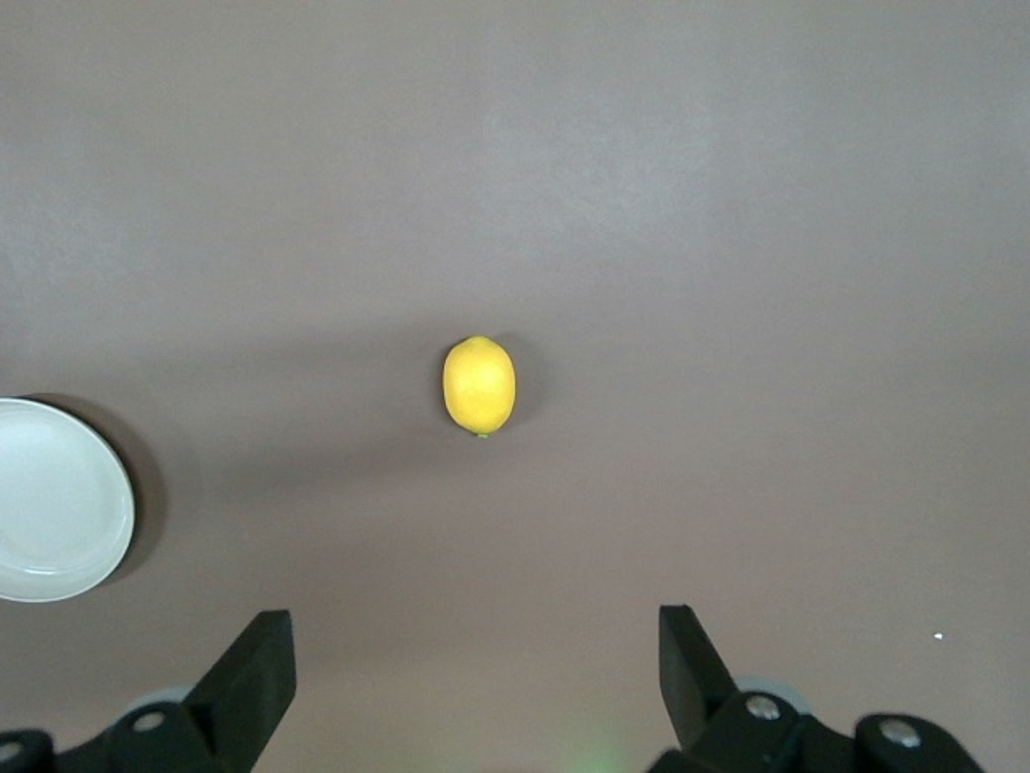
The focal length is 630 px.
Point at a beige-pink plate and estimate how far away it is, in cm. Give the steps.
Location: (57, 501)
Endpoints: (67, 413), (67, 596)
Span in the image = 596 − 413 = 183 px
True span ≈ 18.0 cm
Depth = focal length × true span / span in the image = 630 × 18.0 / 183 = 62.0 cm
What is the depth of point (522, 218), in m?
0.552
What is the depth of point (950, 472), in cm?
62.1
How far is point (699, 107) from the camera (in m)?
0.535
